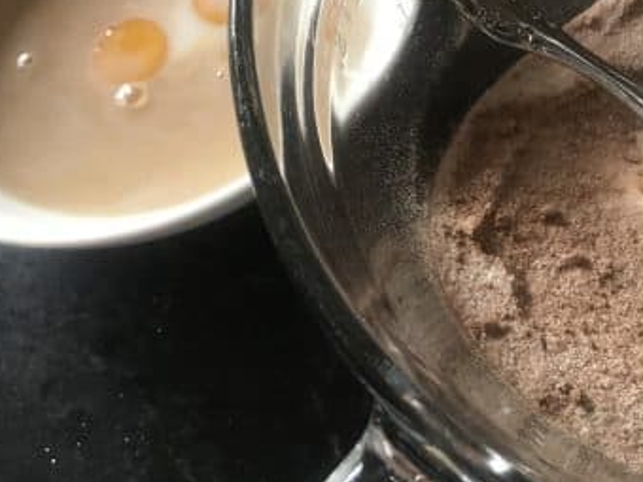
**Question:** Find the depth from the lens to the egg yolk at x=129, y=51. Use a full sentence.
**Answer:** The egg yolk at x=129, y=51 has a depth from the camera of 66.6cm.

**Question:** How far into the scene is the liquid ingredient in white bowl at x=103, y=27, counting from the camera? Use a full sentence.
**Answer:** Relative to the camera, the liquid ingredient in white bowl at x=103, y=27 sits at a depth of 67.3cm.

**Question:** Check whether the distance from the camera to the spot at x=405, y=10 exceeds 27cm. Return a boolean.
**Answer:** true

